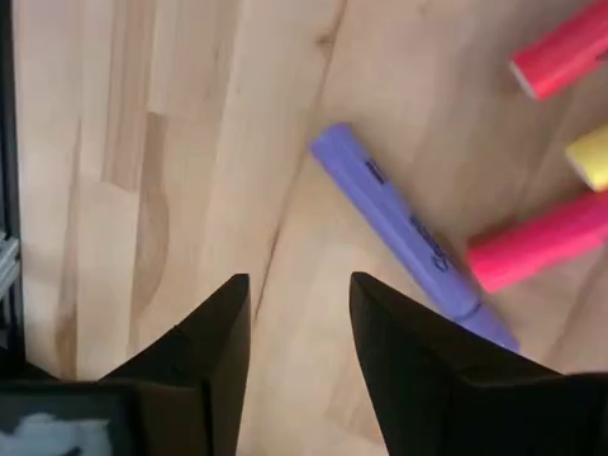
For this image, determine the depth of the surface at [446, 39]. Report lengths in cm. Leave out the unit.

16.1

Let me know whether the purple marker near [404, 241] is farther from the camera than 43 cm.

Nope.

How far is the surface at [398, 152] from the purple marker near [404, 241], in cm? Leave out the unit.

3.8

So how far away from us is the surface at [422, 365] in this picture, in cm? Leave out the unit.

7.0

What's the distance from my viewpoint to the surface at [428, 352], in cm? Leave out the unit.

6.8

Could you estimate how far the surface at [310, 275] is from the camera, in cm? Leave out the unit.

21.9

I need to know which is nearer the camera, the surface at [398, 152] or the surface at [316, 342].

surface at [398, 152]

